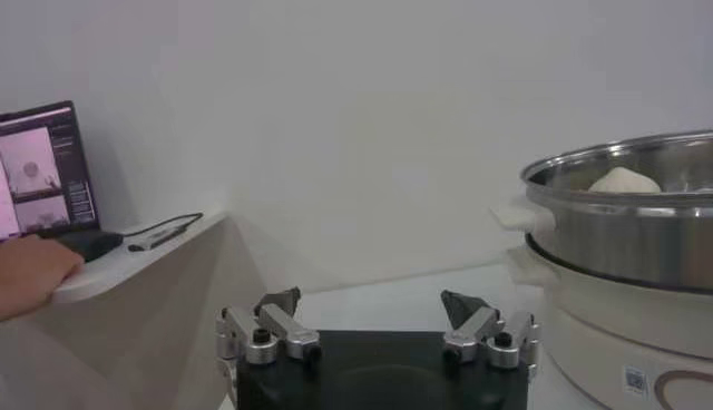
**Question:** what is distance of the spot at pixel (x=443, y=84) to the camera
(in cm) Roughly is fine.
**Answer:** around 64 centimeters

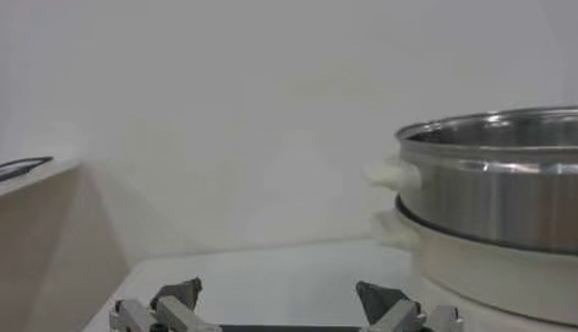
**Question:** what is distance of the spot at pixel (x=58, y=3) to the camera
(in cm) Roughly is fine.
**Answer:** around 66 centimeters

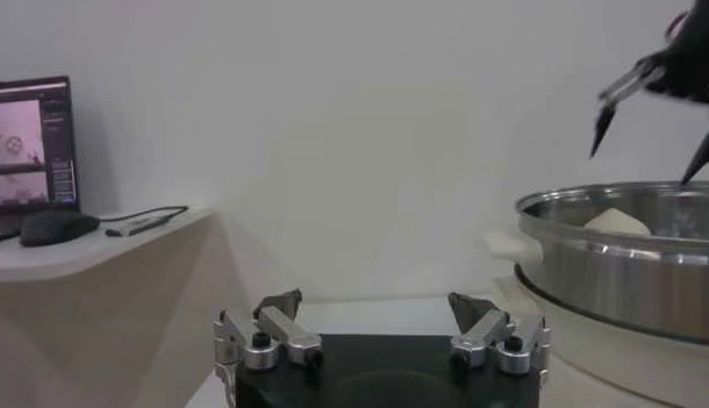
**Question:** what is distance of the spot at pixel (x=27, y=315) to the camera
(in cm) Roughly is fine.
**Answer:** around 83 centimeters

